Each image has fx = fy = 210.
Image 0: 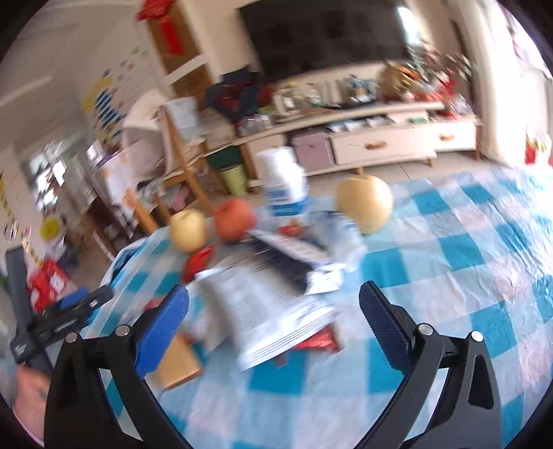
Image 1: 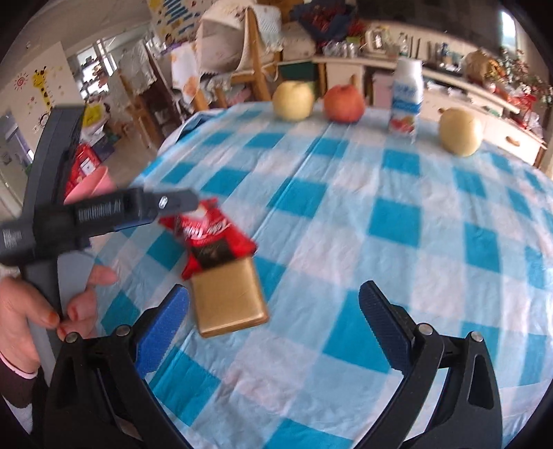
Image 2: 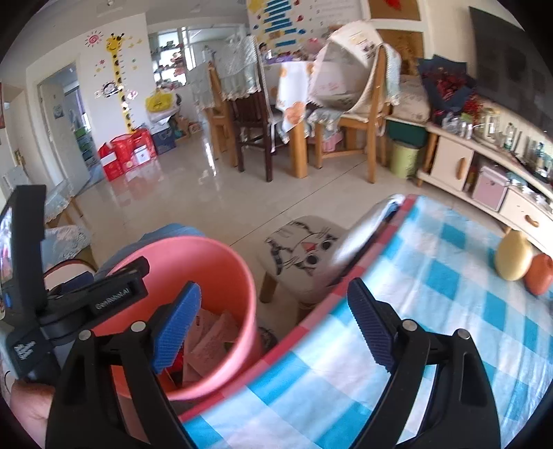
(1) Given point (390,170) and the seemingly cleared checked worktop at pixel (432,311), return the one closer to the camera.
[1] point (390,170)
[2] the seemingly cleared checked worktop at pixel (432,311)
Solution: 2
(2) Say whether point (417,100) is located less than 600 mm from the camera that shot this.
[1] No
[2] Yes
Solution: 1
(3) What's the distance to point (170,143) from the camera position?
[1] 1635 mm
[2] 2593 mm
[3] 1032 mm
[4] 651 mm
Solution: 2
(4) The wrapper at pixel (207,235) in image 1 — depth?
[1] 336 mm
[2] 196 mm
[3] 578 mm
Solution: 2
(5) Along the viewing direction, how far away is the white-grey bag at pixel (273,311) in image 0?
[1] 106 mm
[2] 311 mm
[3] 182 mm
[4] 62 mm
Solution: 3
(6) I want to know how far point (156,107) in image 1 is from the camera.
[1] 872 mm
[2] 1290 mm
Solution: 2
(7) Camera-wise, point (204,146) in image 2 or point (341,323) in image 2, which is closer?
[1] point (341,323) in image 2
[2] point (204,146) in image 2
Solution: 1
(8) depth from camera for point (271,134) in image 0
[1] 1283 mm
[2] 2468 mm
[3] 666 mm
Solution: 1
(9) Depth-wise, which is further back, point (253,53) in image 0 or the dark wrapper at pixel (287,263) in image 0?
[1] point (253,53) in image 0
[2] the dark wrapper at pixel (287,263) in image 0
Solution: 1
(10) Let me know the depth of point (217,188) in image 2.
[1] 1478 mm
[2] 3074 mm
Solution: 1
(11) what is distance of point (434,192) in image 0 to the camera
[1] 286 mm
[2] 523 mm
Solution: 1
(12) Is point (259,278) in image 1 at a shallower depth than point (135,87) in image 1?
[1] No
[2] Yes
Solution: 2
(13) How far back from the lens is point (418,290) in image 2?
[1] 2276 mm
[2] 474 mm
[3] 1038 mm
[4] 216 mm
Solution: 4
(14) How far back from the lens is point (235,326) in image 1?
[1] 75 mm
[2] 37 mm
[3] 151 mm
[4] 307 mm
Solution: 3
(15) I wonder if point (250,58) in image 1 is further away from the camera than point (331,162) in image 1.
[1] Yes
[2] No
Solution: 1
